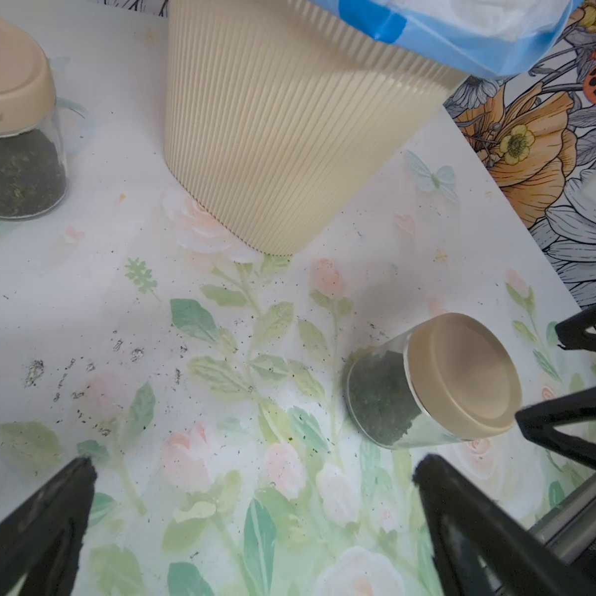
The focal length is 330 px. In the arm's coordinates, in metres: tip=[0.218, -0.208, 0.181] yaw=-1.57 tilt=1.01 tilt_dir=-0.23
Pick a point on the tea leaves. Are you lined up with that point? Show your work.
Tea leaves: pixel (382, 397)
Spot straight below the gripper: (182, 482)
Gap right in the picture: about 0.149 m
Gap up in the picture: about 0.056 m
Picture right, in the arm's axes = (cos(yaw), sin(yaw)) = (cos(-1.57), sin(-1.57)) = (0.001, -1.000)
Picture up, in the arm's axes = (-sin(yaw), cos(yaw)) = (1.000, 0.001)
Move = gap right * picture right + gap up * picture up = 0.149 * (0.001, -1.000) + 0.056 * (1.000, 0.001) = (0.056, -0.149) m
Target = tip + move = (0.218, -0.208) + (0.056, -0.149) = (0.274, -0.357) m
Distance to move = sqrt(0.056^2 + (-0.149)^2) = 0.159 m
Lined up (within 0.02 m)? 0.159 >= 0.02, so no
